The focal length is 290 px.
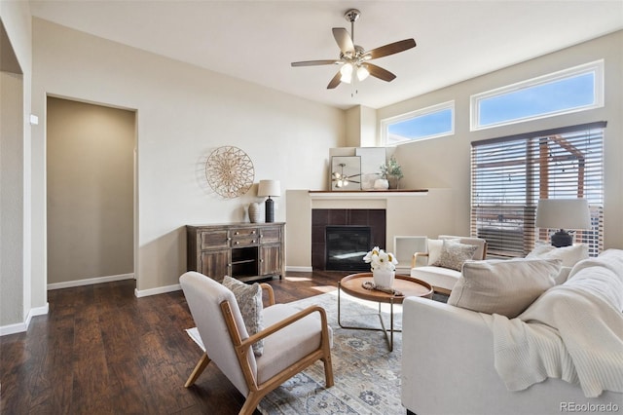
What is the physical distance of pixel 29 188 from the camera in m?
2.95

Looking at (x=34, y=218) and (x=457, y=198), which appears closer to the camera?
(x=34, y=218)

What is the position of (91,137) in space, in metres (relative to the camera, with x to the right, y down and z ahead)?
(-3.33, -1.06, 4.35)

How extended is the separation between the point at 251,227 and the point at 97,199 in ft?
7.96

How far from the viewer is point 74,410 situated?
1.73 meters

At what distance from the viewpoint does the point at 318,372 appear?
2.12 metres

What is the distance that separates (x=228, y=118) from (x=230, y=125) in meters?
0.11

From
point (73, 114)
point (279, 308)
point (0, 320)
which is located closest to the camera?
point (279, 308)

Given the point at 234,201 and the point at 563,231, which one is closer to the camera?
the point at 563,231

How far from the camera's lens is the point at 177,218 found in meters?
4.13

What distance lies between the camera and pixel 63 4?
293 cm

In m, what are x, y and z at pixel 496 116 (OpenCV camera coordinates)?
(2.85, -1.40, 4.40)

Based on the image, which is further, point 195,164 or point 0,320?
point 195,164

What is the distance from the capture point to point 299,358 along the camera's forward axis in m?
1.80

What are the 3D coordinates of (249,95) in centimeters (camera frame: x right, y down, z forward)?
(-105, -189, 485)

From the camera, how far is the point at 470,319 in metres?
1.36

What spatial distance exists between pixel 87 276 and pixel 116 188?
4.57 ft

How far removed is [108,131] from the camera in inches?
176

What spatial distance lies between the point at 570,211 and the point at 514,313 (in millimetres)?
2264

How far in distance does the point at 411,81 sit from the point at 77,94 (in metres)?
4.67

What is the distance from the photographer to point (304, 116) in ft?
18.3

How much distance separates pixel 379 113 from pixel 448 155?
1840 mm

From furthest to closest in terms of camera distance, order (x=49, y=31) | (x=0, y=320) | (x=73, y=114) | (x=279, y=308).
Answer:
(x=73, y=114)
(x=49, y=31)
(x=0, y=320)
(x=279, y=308)
